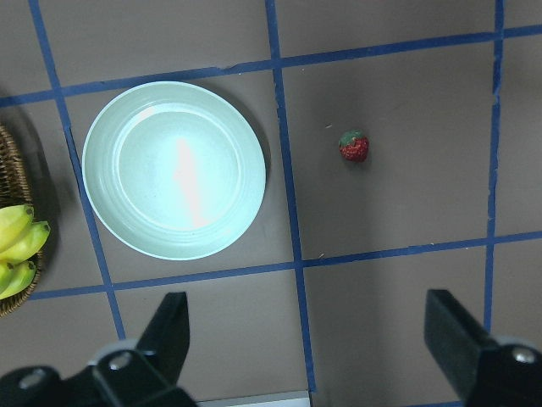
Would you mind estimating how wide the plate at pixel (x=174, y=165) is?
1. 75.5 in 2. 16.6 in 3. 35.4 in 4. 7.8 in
4.

